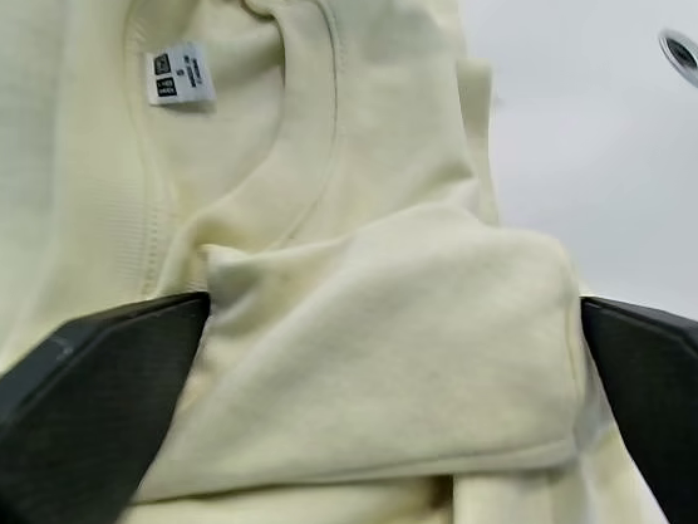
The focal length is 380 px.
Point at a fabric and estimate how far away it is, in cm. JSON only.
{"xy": [393, 400], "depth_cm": 7.9}
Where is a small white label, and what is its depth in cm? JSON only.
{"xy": [178, 77], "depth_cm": 11.5}
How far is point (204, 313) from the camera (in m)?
0.089
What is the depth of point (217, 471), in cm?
7.5
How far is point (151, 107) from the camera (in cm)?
11.1
